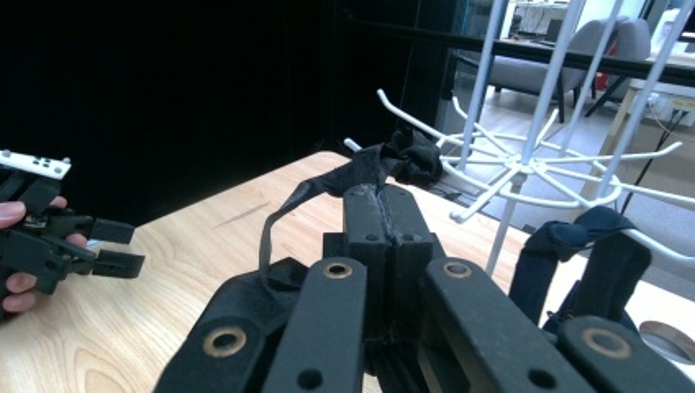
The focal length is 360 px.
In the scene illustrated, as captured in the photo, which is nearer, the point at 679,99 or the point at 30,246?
the point at 30,246

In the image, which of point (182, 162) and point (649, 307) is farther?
point (182, 162)

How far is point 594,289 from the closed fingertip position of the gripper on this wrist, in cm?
13.1

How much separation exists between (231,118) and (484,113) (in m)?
2.40

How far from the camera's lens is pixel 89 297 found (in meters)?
0.37

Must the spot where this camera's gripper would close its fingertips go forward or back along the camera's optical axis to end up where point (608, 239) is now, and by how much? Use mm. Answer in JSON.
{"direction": "forward", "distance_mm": 47}

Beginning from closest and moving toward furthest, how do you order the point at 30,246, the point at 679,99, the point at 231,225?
1. the point at 30,246
2. the point at 231,225
3. the point at 679,99

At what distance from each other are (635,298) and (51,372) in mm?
579

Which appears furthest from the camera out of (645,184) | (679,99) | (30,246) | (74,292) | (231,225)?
(645,184)

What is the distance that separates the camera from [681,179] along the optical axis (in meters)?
1.16

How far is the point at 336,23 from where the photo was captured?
131.5 centimetres

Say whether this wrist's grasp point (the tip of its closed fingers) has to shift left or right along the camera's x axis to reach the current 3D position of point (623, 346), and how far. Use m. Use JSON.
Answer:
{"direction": "right", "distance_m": 0.033}

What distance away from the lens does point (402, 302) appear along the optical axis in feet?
0.27

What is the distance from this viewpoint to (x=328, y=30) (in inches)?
52.45

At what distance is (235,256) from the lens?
0.43m

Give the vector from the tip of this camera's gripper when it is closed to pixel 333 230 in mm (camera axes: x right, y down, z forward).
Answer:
(-26, 39, 365)

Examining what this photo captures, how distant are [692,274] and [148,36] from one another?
206.9 cm

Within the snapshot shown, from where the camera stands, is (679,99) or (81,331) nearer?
(81,331)

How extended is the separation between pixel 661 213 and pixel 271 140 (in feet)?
6.32

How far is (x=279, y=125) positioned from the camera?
136.6 centimetres

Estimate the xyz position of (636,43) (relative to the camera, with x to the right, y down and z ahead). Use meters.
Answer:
(2.161, -1.140, 2.637)

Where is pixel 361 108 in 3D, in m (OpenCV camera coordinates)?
(0.061, -0.362, 1.478)

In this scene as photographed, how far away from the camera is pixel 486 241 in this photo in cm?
47.2

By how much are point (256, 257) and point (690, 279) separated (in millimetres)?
1762

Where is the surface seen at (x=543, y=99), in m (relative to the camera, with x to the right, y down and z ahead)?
(0.107, -0.053, 0.193)

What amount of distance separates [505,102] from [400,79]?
2337 millimetres

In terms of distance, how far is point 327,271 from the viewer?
70mm
